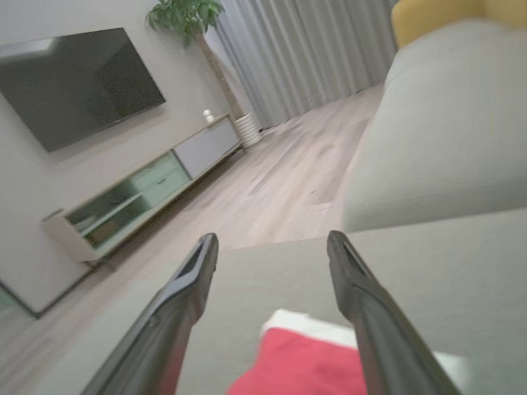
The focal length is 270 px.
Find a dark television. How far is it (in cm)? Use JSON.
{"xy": [74, 81], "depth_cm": 201.0}
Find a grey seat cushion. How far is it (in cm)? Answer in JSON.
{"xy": [491, 139], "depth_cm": 43.5}
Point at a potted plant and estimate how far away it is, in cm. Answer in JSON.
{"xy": [184, 17], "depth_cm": 270.0}
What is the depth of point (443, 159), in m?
0.46
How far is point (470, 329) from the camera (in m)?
0.20
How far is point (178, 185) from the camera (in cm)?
232.9
